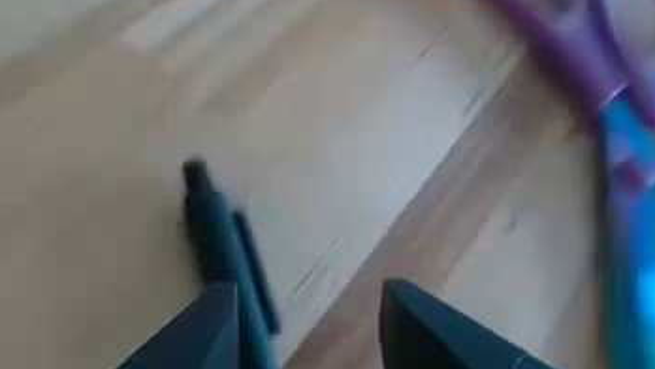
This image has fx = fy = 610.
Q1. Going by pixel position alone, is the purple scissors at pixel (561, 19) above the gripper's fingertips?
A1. Yes

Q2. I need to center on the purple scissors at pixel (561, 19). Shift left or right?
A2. Right

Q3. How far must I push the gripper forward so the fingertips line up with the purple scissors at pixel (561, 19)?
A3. 4.5 inches

